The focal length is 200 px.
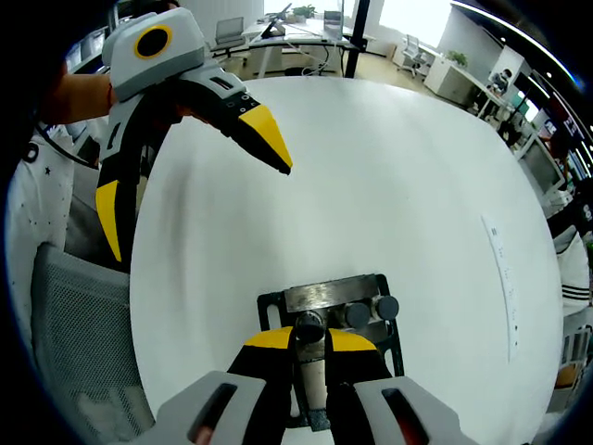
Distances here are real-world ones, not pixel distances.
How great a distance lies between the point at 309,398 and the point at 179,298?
174mm

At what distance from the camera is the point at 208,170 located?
0.829ft

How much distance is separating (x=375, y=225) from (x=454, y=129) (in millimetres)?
468

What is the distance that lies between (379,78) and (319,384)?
3586 millimetres

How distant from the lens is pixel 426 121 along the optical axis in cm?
36.3

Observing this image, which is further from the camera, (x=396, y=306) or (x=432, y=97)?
(x=432, y=97)

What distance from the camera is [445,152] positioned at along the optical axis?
0.32 metres

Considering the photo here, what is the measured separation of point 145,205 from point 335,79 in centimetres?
54.2

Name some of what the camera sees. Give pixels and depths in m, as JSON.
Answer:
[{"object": "rubber stopper", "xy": [309, 327], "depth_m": 0.117}]

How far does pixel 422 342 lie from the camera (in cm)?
17.7

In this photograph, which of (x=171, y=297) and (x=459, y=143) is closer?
(x=171, y=297)

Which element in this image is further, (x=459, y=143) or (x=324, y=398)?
(x=459, y=143)

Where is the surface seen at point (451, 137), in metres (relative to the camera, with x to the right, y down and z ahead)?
(0.376, -0.244, 0.352)

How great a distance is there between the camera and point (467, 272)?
0.21 meters

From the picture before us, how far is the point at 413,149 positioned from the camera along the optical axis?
0.30 m

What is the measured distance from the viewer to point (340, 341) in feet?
0.28

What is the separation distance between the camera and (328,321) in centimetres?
14.6

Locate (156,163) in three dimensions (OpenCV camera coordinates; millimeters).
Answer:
(-264, -123, 257)
